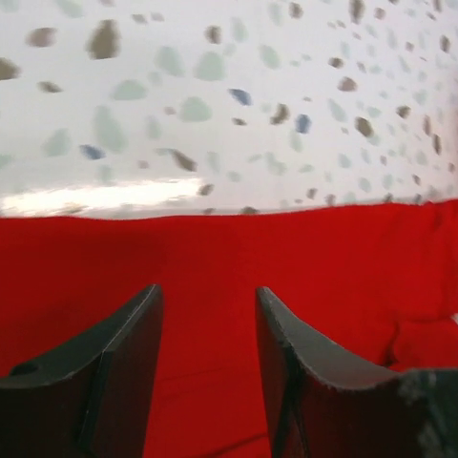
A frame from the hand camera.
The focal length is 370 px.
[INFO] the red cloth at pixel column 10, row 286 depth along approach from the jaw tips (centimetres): 1.7
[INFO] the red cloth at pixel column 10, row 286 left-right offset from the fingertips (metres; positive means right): -0.095
